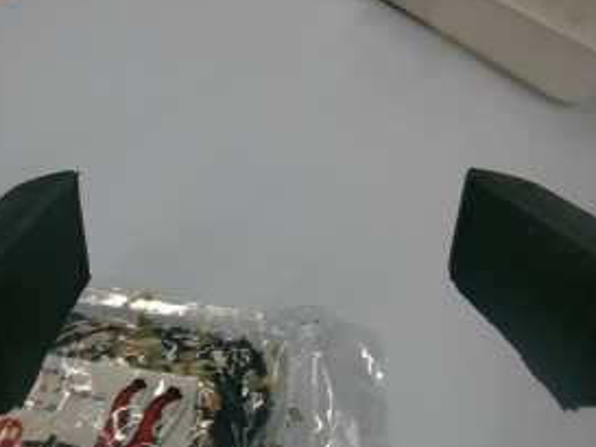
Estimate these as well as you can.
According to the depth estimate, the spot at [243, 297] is 23.9 cm from the camera.
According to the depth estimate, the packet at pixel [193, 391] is 19.7 cm from the camera.
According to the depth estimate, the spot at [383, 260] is 27.2 cm from the camera.
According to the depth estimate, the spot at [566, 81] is 36.8 cm from the camera.
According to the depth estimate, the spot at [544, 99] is 38.7 cm from the camera.
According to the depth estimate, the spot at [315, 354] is 22.5 cm from the camera.
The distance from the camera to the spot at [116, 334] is 20.5 cm.
